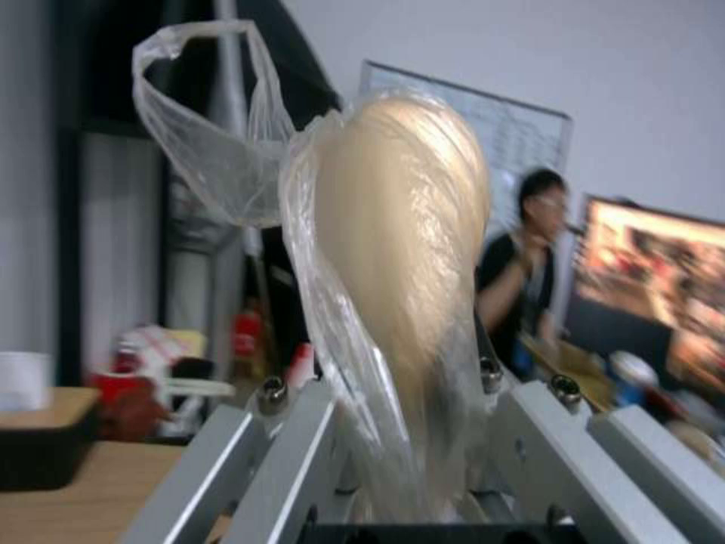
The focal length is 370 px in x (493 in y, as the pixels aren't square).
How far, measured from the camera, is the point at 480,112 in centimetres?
250.2

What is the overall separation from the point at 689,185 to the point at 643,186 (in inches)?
14.01

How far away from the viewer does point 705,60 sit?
100.98 inches

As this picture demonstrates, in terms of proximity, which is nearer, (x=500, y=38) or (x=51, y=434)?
(x=51, y=434)

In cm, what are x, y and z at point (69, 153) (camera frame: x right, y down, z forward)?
(-52.6, -15.8, 64.8)

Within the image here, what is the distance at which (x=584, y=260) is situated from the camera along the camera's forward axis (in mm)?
1221

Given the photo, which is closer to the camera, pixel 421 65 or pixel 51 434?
pixel 51 434

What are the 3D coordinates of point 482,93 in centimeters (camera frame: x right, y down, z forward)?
(81.0, -90.9, 248.4)

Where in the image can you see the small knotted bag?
[393, 279]

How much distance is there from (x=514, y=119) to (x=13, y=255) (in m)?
2.634

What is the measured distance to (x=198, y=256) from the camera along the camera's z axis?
1.573m

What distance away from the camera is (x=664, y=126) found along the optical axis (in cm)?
262.6

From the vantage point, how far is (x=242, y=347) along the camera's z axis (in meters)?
2.332

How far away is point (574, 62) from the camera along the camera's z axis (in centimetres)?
250.8

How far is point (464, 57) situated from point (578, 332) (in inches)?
67.62

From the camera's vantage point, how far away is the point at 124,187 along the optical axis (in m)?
0.953

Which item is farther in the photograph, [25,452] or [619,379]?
[619,379]

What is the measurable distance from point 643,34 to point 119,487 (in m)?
3.362
